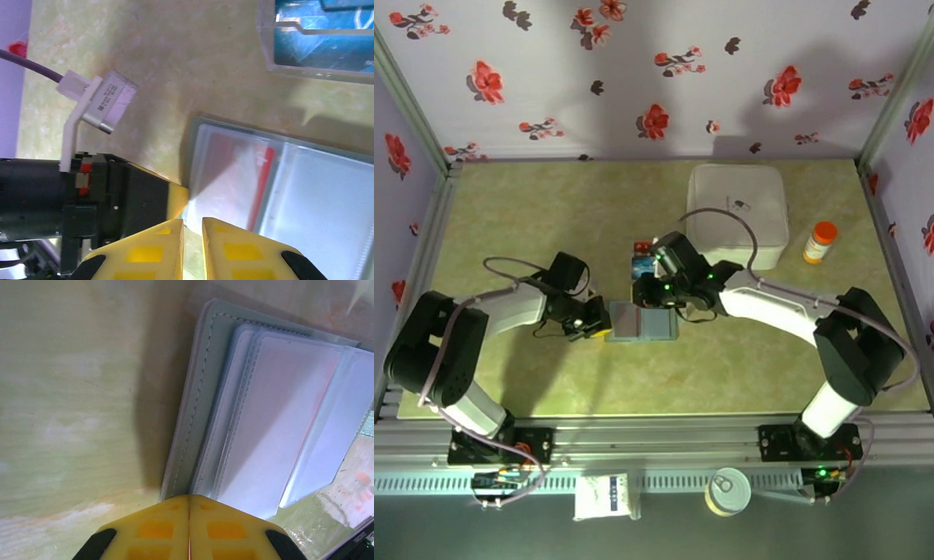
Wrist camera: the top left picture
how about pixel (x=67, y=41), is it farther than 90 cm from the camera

no

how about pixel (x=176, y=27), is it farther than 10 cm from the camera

yes

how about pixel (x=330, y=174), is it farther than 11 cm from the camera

yes

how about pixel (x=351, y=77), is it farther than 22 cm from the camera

no

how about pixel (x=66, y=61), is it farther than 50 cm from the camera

no

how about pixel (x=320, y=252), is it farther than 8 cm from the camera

yes

